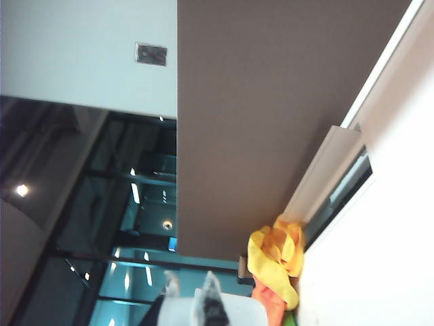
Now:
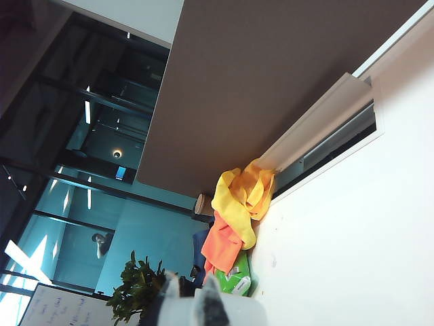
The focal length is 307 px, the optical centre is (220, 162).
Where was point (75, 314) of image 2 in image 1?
out of view
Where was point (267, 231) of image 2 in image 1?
[306, 288]
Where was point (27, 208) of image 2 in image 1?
[91, 295]
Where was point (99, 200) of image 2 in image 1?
[157, 275]
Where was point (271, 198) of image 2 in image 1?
[303, 252]
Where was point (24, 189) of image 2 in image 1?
[87, 277]
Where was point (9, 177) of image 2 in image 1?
[72, 268]
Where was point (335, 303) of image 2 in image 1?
out of view
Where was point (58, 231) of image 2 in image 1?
[123, 313]
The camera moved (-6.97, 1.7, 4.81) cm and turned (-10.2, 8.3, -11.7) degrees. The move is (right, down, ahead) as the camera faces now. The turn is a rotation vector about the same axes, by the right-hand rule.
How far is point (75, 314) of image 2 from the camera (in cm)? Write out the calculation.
Match in image 1: out of view, so can't triangulate
Estimated depth ≈ 201.3 cm
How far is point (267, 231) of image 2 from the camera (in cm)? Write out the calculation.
Match in image 1: (306, 288)
Lens distortion: small
With the camera's turn undone = (306, 288) rotated by (10.2, -8.3, 11.7) degrees = (237, 235)
Parallax in x = 237 − 267 = -30 px
Pixels from centre = 237 − 220 = 17 px
Depth = (focal length × move right − pixels from centre × move ahead) ÷ parallax = (307 × (-6.97) − 17 × 4.81) ÷ (-30) = (-2139.79 − 81.77) ÷ (-30) = -2221.56 ÷ (-30) = 74.1 cm
